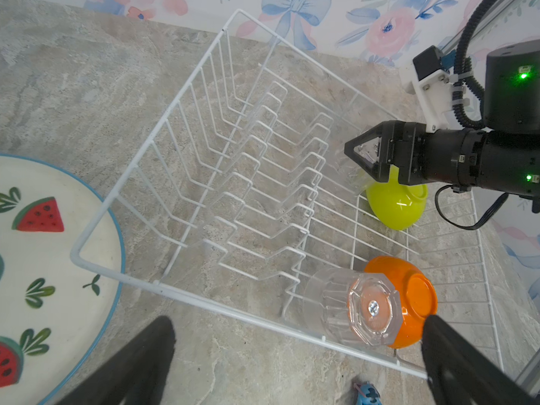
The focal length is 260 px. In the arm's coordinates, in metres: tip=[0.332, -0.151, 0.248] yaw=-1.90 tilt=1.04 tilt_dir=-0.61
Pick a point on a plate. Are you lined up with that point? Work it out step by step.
Plate: pixel (26, 308)
Going straight down, the gripper lands at: (203, 335)
Error right in the picture ≈ -0.146 m
Error up in the picture ≈ 0.019 m
Picture right, in the arm's axes = (cos(yaw), sin(yaw)) = (cos(-1.90), sin(-1.90)) = (-0.323, -0.946)
Picture up, in the arm's axes = (-sin(yaw), cos(yaw)) = (0.946, -0.323)
Move = error right · picture right + error up · picture up = -0.146 · (-0.323, -0.946) + 0.019 · (0.946, -0.323) = (0.065, 0.132) m
Target = tip + move = (0.332, -0.151) + (0.065, 0.132) = (0.397, -0.019) m
Length of the move = √(0.065² + 0.132²) = 0.147 m
Lined up (within 0.02 m)? 0.147 ≥ 0.02, so no
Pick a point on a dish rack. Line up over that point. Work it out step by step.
Dish rack: pixel (188, 205)
Going straight down, the gripper lands at: (203, 335)
Error right in the picture ≈ -0.041 m
Error up in the picture ≈ 0.136 m
Picture right, in the arm's axes = (cos(yaw), sin(yaw)) = (cos(-1.90), sin(-1.90)) = (-0.323, -0.946)
Picture up, in the arm's axes = (-sin(yaw), cos(yaw)) = (0.946, -0.323)
Move = error right · picture right + error up · picture up = -0.041 · (-0.323, -0.946) + 0.136 · (0.946, -0.323) = (0.142, -0.005) m
Target = tip + move = (0.332, -0.151) + (0.142, -0.005) = (0.474, -0.156) m
Length of the move = √(0.142² + (-0.005)²) = 0.142 m
Lined up to begin with (within 0.02 m)? 0.142 ≥ 0.02, so no
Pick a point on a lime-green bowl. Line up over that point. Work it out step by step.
Lime-green bowl: pixel (397, 202)
Going straight down, the gripper lands at: (203, 335)
Error right in the picture ≈ 0.259 m
Error up in the picture ≈ 0.172 m
Picture right, in the arm's axes = (cos(yaw), sin(yaw)) = (cos(-1.90), sin(-1.90)) = (-0.323, -0.946)
Picture up, in the arm's axes = (-sin(yaw), cos(yaw)) = (0.946, -0.323)
Move = error right · picture right + error up · picture up = 0.259 · (-0.323, -0.946) + 0.172 · (0.946, -0.323) = (0.079, -0.301) m
Target = tip + move = (0.332, -0.151) + (0.079, -0.301) = (0.411, -0.452) m
Length of the move = √(0.079² + (-0.301)²) = 0.311 m
Lined up to begin with (within 0.02 m)? 0.311 ≥ 0.02, so no
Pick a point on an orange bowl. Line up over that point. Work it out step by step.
Orange bowl: pixel (415, 288)
Going straight down, the gripper lands at: (203, 335)
Error right in the picture ≈ 0.250 m
Error up in the picture ≈ 0.050 m
Picture right, in the arm's axes = (cos(yaw), sin(yaw)) = (cos(-1.90), sin(-1.90)) = (-0.323, -0.946)
Picture up, in the arm's axes = (-sin(yaw), cos(yaw)) = (0.946, -0.323)
Move = error right · picture right + error up · picture up = 0.250 · (-0.323, -0.946) + 0.050 · (0.946, -0.323) = (-0.033, -0.253) m
Target = tip + move = (0.332, -0.151) + (-0.033, -0.253) = (0.299, -0.404) m
Length of the move = √((-0.033)² + (-0.253)²) = 0.255 m
Lined up to begin with (within 0.02 m)? 0.255 ≥ 0.02, so no
